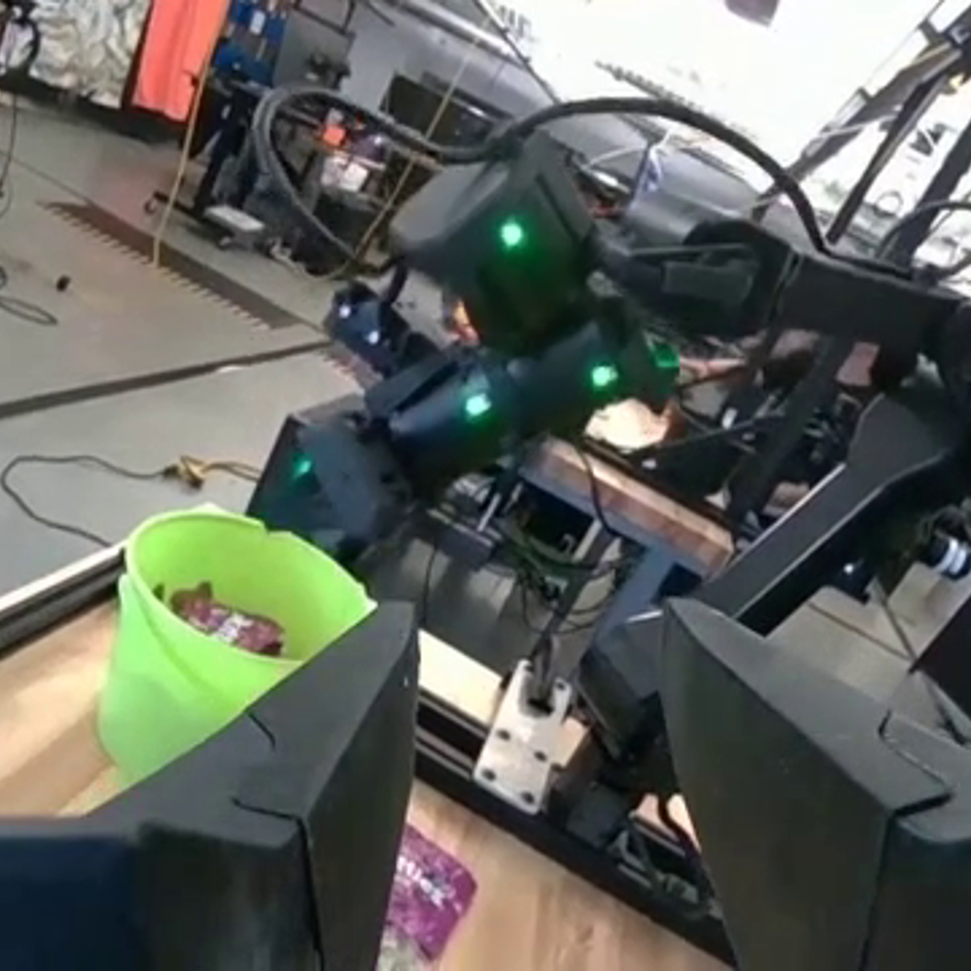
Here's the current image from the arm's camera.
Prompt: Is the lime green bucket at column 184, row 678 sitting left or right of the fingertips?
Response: Pretty sure it's left.

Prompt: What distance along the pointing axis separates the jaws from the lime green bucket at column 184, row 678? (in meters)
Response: Approximately 0.28 m.

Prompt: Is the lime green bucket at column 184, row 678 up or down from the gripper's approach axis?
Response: The gripper should go down.

